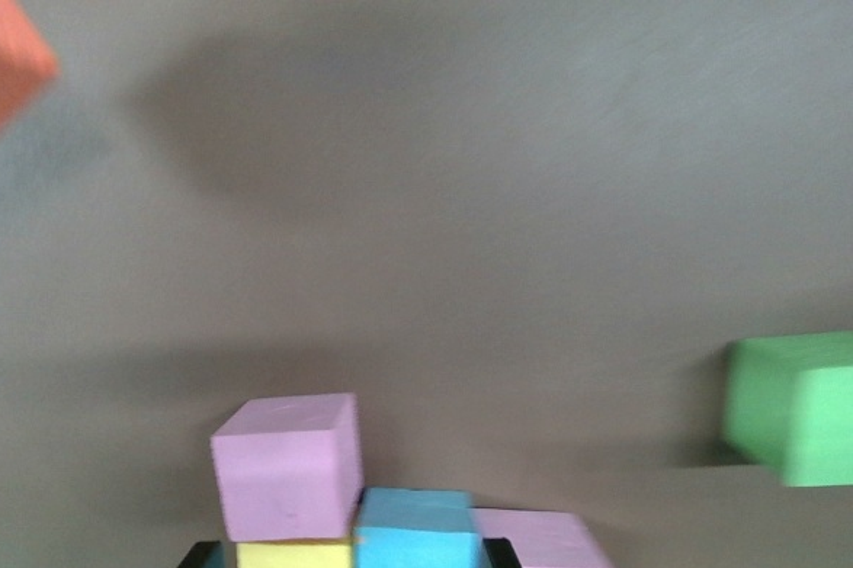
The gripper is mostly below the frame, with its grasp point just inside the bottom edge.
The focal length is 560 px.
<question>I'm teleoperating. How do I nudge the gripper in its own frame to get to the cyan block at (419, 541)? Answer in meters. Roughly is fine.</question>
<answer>Move 0.03 meters right, 0.05 meters down and 0.12 meters forward.</answer>
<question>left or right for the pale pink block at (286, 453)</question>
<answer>Left, I think.</answer>
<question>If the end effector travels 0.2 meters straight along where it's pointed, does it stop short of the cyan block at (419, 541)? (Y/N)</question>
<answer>N.</answer>
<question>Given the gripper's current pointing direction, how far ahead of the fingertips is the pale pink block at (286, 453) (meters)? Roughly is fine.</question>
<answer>Approx. 0.12 meters.</answer>
